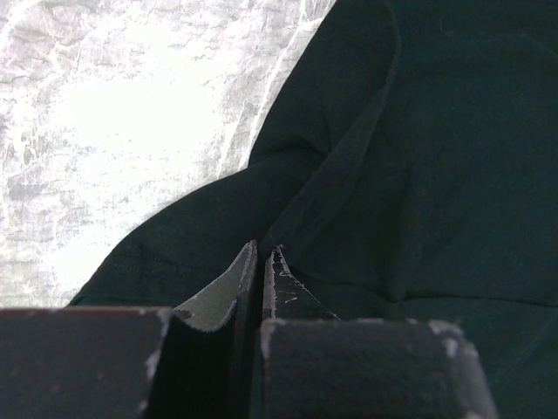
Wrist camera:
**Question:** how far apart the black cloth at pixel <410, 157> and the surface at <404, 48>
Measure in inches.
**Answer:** approx. 2.7 in

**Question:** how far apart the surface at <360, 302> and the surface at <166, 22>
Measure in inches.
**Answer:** approx. 8.3 in

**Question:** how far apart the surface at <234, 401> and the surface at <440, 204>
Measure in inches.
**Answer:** approx. 8.1 in

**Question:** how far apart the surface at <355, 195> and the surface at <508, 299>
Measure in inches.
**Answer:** approx. 5.7 in

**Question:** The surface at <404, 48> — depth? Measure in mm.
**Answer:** approx. 215 mm

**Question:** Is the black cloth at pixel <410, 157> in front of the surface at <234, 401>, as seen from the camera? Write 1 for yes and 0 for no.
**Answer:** 0

